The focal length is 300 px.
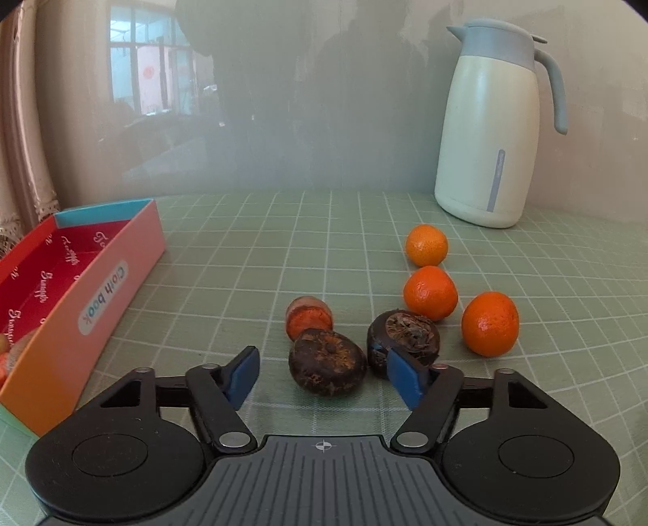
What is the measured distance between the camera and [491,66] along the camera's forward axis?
0.787 ft

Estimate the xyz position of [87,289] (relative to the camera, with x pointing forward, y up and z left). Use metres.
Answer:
(0.162, -0.007, 0.163)

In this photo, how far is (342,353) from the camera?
0.162m

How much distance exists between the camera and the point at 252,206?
375mm

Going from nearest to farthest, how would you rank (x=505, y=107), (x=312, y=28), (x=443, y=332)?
1. (x=443, y=332)
2. (x=505, y=107)
3. (x=312, y=28)

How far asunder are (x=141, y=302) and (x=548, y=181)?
23.89 inches

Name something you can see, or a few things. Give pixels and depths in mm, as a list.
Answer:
- dark mangosteen (327, 366): 151 mm
- colourful box (81, 291): 156 mm
- cream thermos jug (490, 134): 278 mm
- small reddish fruit (309, 318): 180 mm

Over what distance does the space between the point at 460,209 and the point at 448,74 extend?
213mm

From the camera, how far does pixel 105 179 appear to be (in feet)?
1.501

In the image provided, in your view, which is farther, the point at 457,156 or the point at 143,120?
the point at 143,120

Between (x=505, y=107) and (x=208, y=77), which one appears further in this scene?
(x=208, y=77)

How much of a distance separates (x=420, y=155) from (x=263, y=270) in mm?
308

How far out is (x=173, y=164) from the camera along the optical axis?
44.5 cm

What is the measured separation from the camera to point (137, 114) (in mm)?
391

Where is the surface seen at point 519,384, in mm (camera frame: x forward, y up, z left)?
(79, -34, -64)

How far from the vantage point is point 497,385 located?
0.080 metres

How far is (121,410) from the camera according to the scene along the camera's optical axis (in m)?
0.062

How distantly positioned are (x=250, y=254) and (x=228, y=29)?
35.6 centimetres
